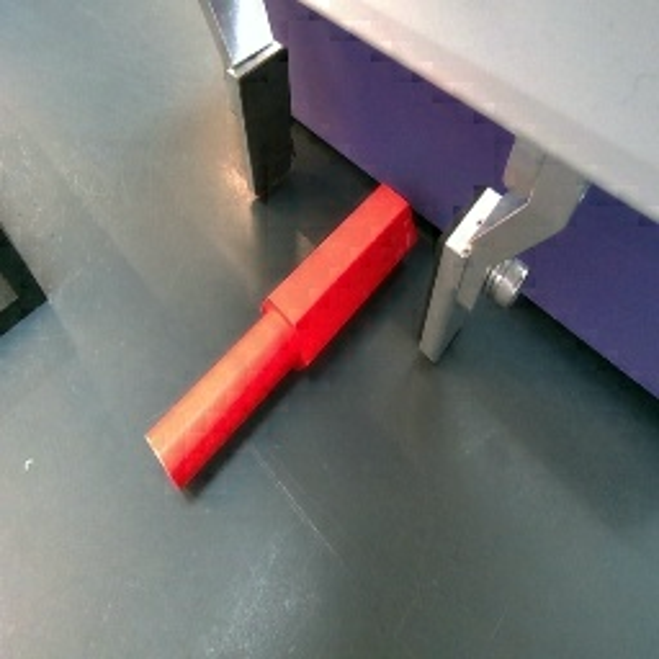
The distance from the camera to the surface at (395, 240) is 14 centimetres.
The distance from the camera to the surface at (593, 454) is 12 centimetres.
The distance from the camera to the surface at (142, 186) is 17 centimetres.
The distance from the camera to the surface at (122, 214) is 17 centimetres.
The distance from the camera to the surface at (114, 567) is 11 centimetres.
